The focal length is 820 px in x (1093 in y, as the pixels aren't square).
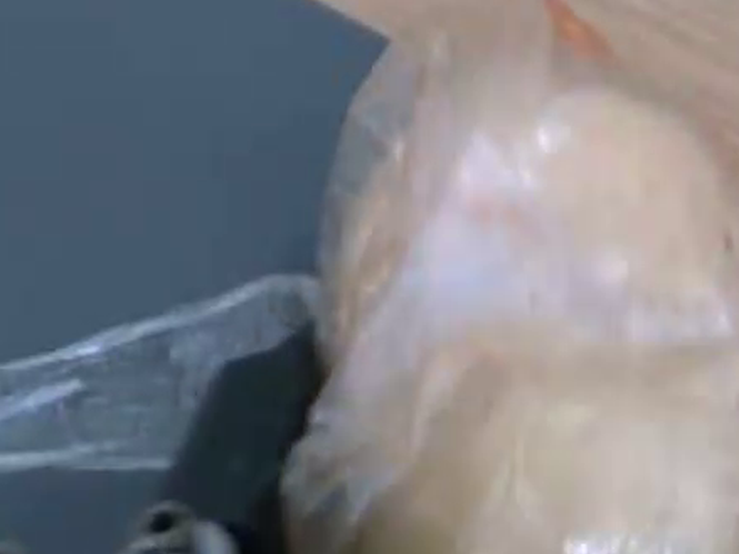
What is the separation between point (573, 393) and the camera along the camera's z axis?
0.09 m

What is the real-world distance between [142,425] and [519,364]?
0.07 metres

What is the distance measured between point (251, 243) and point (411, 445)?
0.232ft

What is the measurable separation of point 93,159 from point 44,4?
3.9 centimetres

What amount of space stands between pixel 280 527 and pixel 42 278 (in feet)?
0.25

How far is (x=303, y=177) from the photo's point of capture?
6.50 inches

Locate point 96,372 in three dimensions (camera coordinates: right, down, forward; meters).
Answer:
(-0.043, 0.012, 0.140)

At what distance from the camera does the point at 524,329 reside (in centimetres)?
9.4

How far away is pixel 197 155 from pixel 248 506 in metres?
0.09

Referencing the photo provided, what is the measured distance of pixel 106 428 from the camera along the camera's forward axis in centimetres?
13.5

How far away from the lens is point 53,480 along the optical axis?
0.13 metres

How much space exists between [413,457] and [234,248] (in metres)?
0.07

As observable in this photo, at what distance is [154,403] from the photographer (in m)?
0.14

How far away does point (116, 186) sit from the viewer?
0.16 m

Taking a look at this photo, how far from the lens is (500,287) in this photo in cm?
9.6

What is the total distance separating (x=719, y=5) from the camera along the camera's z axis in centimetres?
20.4

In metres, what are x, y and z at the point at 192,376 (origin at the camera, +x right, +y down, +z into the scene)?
(-0.028, 0.012, 0.140)

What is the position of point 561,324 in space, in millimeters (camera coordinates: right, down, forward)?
(22, 4, 94)
